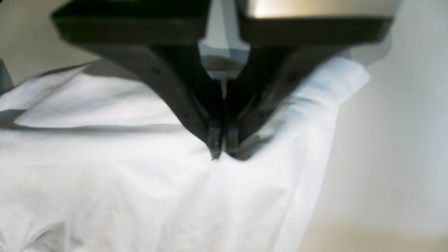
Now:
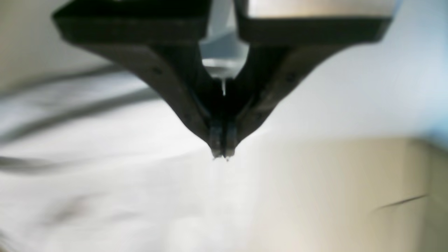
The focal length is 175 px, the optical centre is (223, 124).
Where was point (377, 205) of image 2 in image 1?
out of view
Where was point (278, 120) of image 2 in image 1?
[353, 203]
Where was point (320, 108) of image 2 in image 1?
[424, 196]
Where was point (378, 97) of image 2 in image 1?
out of view
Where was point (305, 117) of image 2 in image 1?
[400, 207]
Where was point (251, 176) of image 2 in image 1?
out of view
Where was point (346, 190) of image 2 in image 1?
out of view
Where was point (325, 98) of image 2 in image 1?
[433, 182]
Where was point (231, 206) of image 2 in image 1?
out of view
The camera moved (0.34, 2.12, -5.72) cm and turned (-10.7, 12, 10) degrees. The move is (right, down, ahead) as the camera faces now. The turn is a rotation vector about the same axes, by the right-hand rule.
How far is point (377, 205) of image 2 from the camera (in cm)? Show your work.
Same point in image 1: out of view, so can't triangulate
Estimated depth ≈ 28.0 cm
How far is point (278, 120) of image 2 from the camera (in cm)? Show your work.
Same point in image 1: (353, 203)
Lens distortion: too large to triangulate
Estimated depth ≈ 23.0 cm
